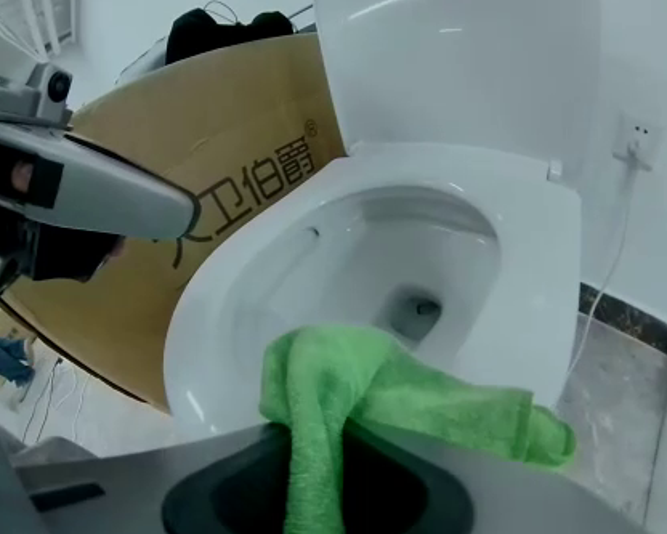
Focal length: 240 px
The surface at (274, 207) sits 34.3 centimeters from the camera.
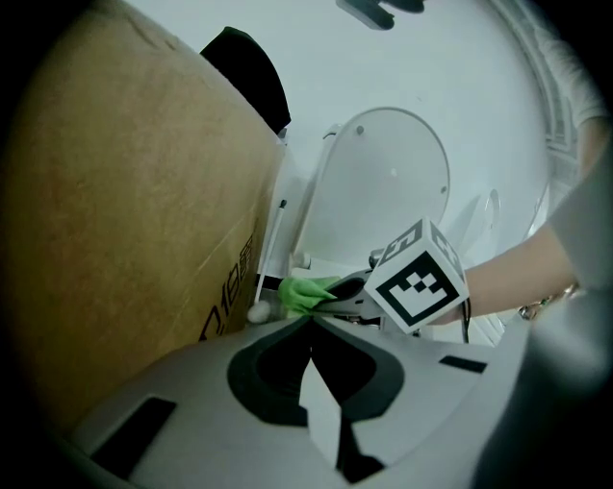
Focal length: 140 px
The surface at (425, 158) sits 24.9 centimeters from the camera.
